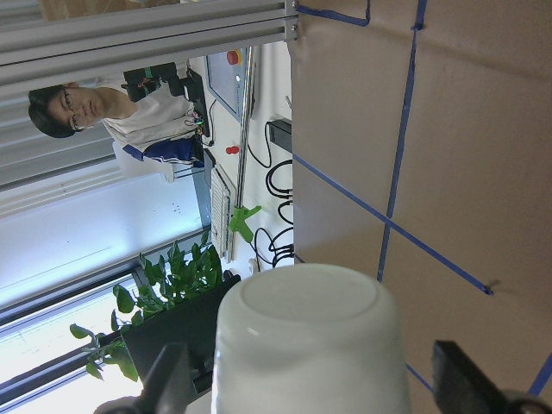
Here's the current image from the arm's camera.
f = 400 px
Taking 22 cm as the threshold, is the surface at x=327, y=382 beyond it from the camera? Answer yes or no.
no
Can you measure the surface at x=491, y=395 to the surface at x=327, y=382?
4.6 cm
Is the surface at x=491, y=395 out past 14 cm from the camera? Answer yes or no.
no
